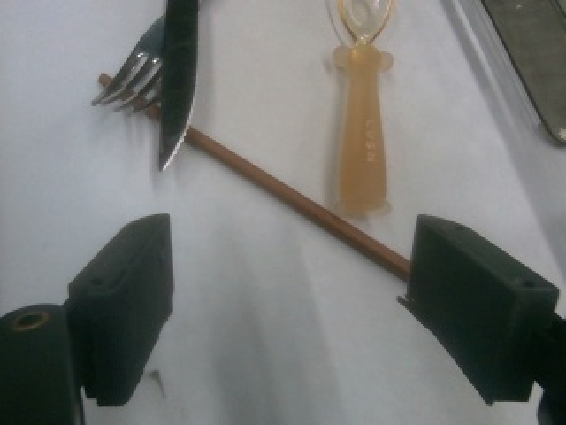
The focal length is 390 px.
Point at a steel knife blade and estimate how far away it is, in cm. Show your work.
Pixel: (172, 123)
Edges: (161, 84), (194, 86)
Apparent span = sqrt((194 - 161)**2 + (86 - 84)**2) = 33 px
Physical span ~ 1.3 cm
Distance from the camera = focal length * physical span / apparent span = 390 * 1.3 / 33 = 15.4 cm
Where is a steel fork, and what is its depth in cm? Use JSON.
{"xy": [133, 87], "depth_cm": 15.5}
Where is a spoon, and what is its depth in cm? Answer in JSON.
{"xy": [365, 110], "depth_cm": 15.7}
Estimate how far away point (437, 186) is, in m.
0.169
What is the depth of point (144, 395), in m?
0.124
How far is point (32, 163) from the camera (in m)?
0.140
